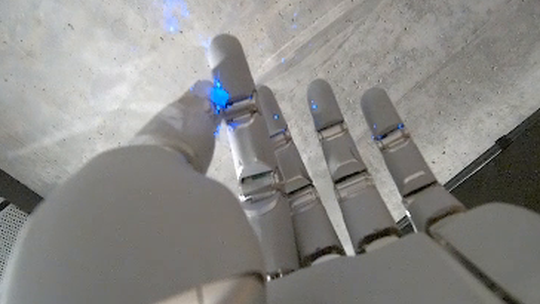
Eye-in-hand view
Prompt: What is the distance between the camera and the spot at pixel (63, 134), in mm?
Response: roughly 1078 millimetres

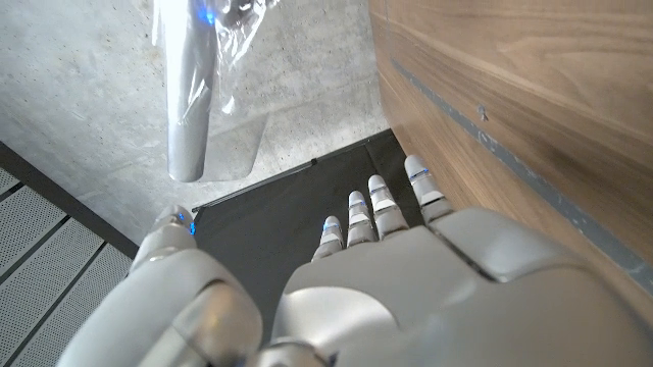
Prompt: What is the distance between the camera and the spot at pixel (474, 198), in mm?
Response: roughly 339 millimetres

